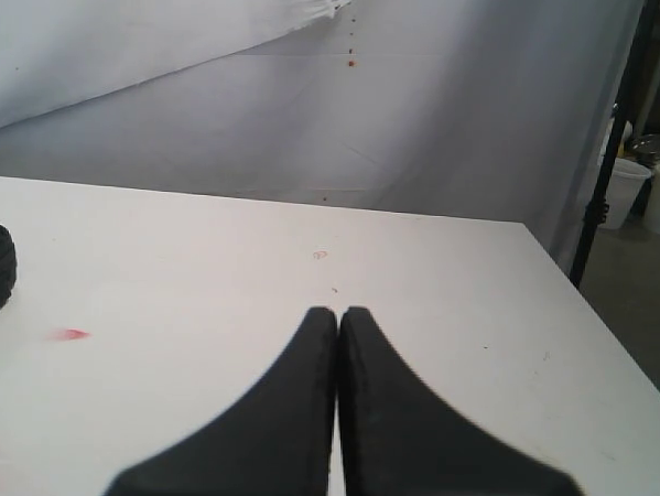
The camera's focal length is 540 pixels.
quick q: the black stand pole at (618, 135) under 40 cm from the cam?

nope

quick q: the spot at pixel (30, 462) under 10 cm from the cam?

nope

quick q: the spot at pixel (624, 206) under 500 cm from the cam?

yep

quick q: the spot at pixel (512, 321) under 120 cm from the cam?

yep

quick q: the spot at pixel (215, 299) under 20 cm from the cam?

nope

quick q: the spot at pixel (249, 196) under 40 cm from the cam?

nope

